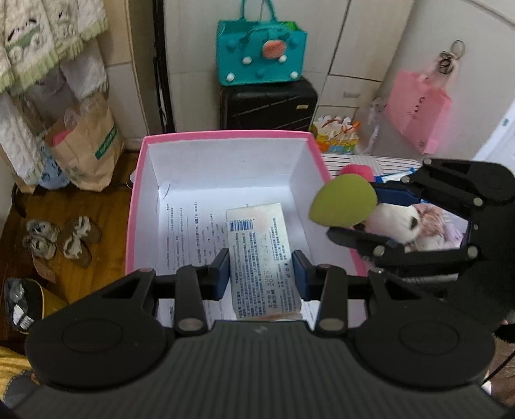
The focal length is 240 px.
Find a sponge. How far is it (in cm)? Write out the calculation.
Location: (343, 205)
Edges: (324, 185), (361, 222)
Apparent span = sqrt((361 - 324)^2 + (222 - 185)^2) = 52 px
True span: about 3.9 cm
Distance from the camera = focal length * true span / apparent span = 240 * 3.9 / 52 = 18.0 cm
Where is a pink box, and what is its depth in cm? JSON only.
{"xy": [134, 206], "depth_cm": 20.4}
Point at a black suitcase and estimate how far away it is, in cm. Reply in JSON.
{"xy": [269, 105], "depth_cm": 81.2}
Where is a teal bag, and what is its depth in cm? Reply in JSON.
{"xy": [261, 52], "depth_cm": 67.9}
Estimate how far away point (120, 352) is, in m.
0.044
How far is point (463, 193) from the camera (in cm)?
12.4
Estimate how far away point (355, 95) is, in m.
1.129
